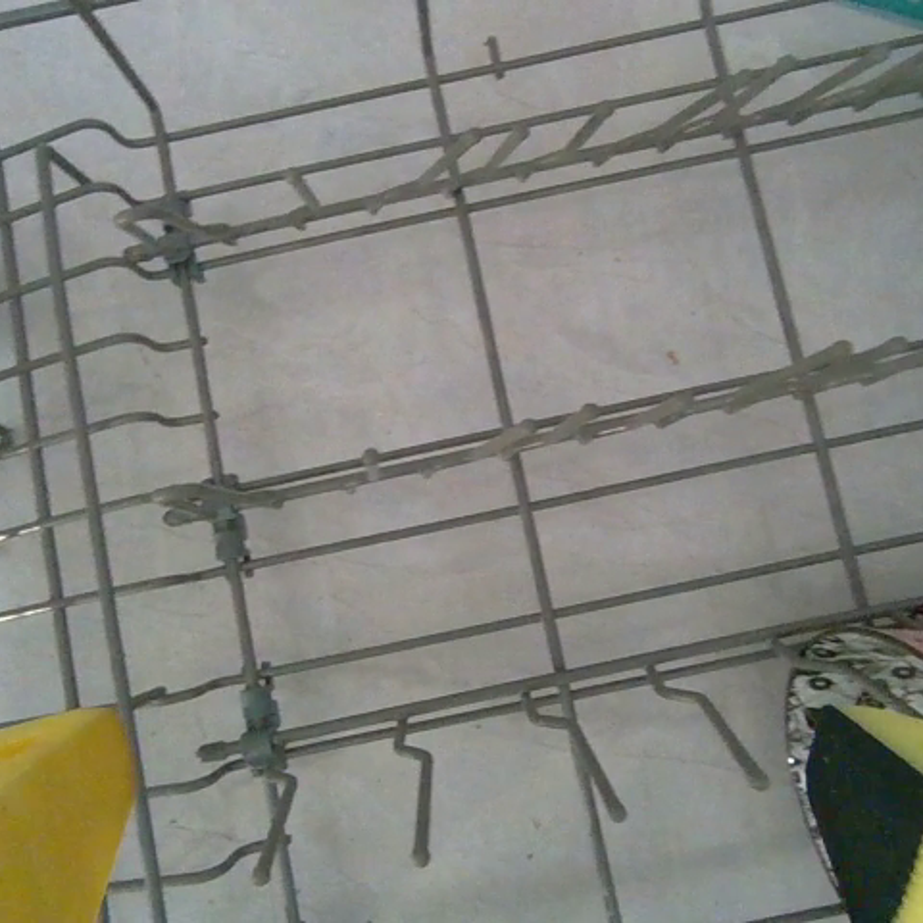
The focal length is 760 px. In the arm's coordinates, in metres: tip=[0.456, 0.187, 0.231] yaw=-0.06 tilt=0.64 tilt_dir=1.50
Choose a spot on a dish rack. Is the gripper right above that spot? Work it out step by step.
Dish rack: pixel (510, 174)
Spot straight below the gripper: (468, 646)
Error right in the picture: about 0.020 m
Error up in the picture: about 0.192 m
Picture right, in the arm's axes = (cos(yaw), sin(yaw)) = (cos(-0.06), sin(-0.06)) = (0.998, -0.060)
Picture up, in the arm's axes = (-sin(yaw), cos(yaw)) = (0.060, 0.998)
Move = error right * picture right + error up * picture up = 0.020 * (0.998, -0.060) + 0.192 * (0.060, 0.998) = (0.031, 0.190) m
New position = tip + move = (0.456, 0.187) + (0.031, 0.190) = (0.487, 0.377) m
Length of the move = sqrt(0.031^2 + 0.190^2) = 0.193 m
Lined up (within 0.02 m)? 0.193 >= 0.02, so no
